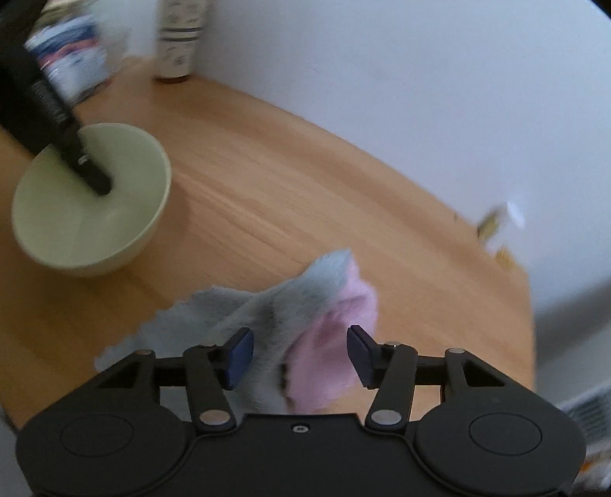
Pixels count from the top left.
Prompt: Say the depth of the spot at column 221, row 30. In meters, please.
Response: 0.346

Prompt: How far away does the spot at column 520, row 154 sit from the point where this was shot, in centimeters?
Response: 29.2

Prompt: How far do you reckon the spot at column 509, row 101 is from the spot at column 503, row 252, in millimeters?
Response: 206

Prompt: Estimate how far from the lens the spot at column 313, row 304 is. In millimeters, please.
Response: 133

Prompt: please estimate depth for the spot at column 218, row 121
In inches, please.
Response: 11.7

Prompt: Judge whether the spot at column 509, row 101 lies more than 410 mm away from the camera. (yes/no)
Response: No

